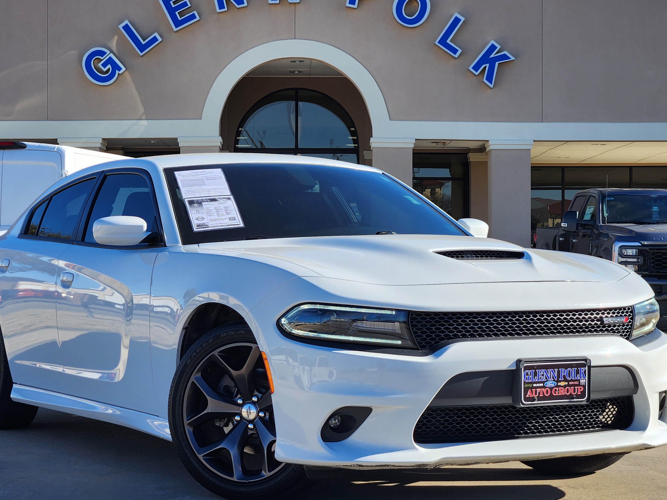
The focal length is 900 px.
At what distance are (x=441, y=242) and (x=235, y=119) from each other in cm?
1883

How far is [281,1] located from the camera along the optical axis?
62.2 ft

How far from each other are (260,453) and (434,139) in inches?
631

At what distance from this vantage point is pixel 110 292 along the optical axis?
14.9 feet

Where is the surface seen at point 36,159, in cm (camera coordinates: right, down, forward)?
(-394, -120, 1185)

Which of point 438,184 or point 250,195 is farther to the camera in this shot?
point 438,184

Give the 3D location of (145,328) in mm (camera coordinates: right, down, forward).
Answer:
(-895, 374, 4264)

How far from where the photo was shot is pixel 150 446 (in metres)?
5.13

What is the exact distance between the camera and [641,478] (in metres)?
4.40

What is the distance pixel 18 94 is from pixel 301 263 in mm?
16782

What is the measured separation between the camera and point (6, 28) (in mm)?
18768

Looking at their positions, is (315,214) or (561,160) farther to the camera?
(561,160)

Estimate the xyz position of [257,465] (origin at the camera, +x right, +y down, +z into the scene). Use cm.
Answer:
(-33, 93, 388)

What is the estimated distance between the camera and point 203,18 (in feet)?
62.3

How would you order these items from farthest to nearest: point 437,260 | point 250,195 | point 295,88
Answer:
point 295,88 → point 250,195 → point 437,260

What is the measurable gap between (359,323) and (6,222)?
32.4ft

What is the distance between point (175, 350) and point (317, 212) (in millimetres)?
1093

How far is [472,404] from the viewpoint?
3.45 meters

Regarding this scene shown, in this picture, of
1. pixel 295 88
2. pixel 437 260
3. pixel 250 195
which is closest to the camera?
pixel 437 260

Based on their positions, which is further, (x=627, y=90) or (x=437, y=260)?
(x=627, y=90)

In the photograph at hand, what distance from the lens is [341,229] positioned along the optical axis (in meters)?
4.59

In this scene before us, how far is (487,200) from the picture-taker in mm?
22970

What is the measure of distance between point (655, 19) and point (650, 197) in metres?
7.50
